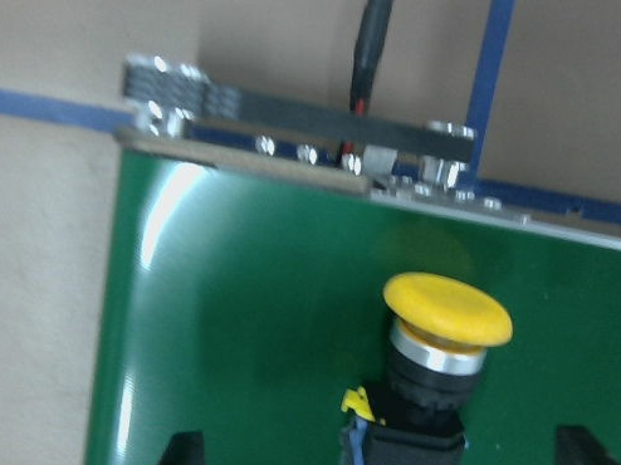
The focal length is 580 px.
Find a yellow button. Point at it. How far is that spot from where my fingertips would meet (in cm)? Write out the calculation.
Where the fingertips would meet: at (374, 442), depth ≈ 16.0 cm
Yellow button: at (444, 307), depth ≈ 18.0 cm
Forward = object depth − fingertip depth = 18.0 − 16.0 = 2.0 cm
Right of the fingertips ≈ 2.3 cm
Down from the fingertips ≈ -3.5 cm
Total distance = √(forward² + right² + down²) = √(2.0² + 2.3² + (-3.5)²) = 4.6 cm
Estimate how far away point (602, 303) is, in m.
0.198
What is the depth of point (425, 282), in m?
0.188
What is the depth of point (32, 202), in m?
0.246
